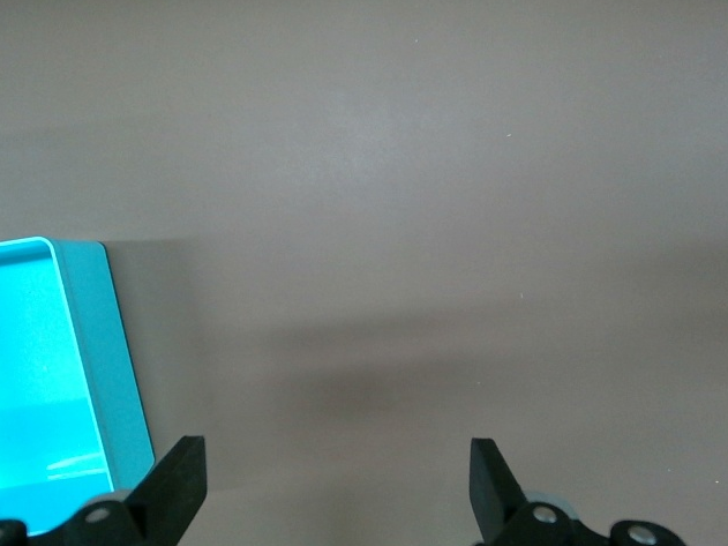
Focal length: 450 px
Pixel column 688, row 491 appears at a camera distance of 58.2 centimeters.
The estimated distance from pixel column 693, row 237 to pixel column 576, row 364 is 20.9 centimeters.
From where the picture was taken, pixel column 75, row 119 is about 53.5 centimeters away.
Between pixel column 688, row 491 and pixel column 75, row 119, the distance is 90.9 centimeters.
